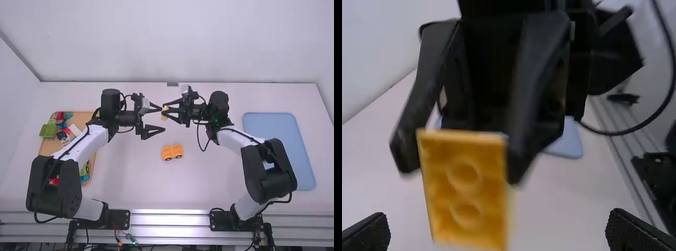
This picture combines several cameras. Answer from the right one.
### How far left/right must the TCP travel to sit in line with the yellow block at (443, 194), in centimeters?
left: 1.9

